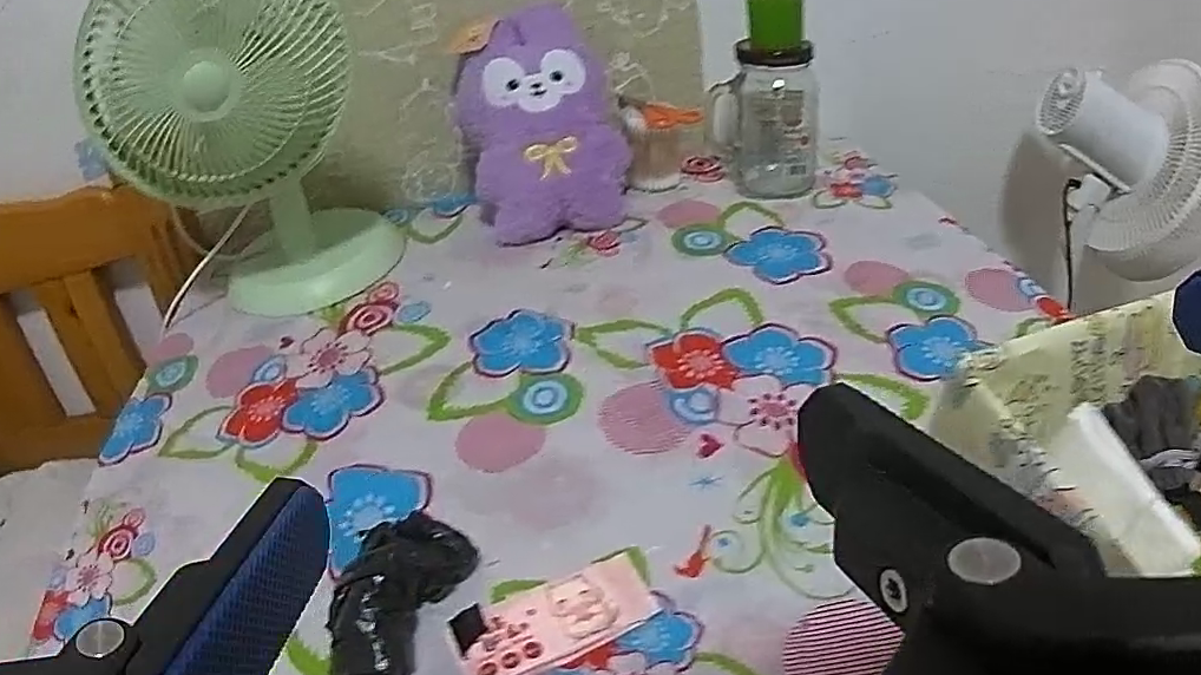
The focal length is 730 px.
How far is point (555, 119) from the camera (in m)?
0.61
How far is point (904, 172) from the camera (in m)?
0.86
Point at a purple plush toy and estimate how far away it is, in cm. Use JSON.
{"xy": [548, 125], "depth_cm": 61.1}
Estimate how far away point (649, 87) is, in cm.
74.2
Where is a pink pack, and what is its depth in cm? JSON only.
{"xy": [553, 617], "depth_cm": 29.8}
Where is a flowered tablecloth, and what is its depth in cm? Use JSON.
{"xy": [500, 399], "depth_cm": 45.0}
